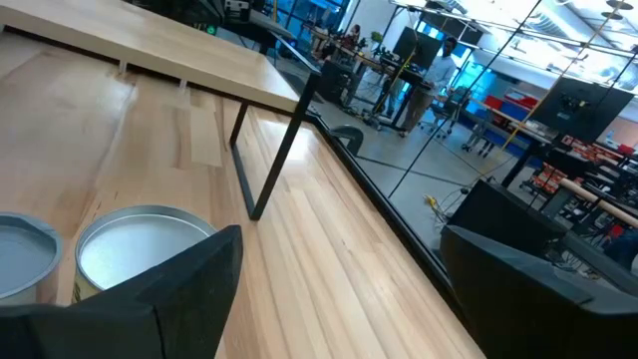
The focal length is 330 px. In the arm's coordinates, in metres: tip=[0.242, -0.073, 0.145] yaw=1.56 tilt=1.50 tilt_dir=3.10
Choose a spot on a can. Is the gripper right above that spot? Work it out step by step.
Can: pixel (143, 233)
Going straight down, the gripper lands: below the image
Gap right in the image ≈ -0.080 m
Gap up in the image ≈ 0.049 m
Image right, in the arm's axes = (cos(yaw), sin(yaw)) = (cos(1.56), sin(1.56)) = (0.011, 1.000)
Image up, in the arm's axes = (-sin(yaw), cos(yaw)) = (-1.000, 0.011)
Move = gap right × image right + gap up × image up = -0.080 × (0.011, 1.000) + 0.049 × (-1.000, 0.011) = (-0.050, -0.079) m
Target = tip + move = (0.242, -0.073) + (-0.050, -0.079) = (0.192, -0.152) m
Length of the move = √((-0.050)² + (-0.079)²) = 0.093 m
Lined up (within 0.02 m)? 0.093 ≥ 0.02, so no
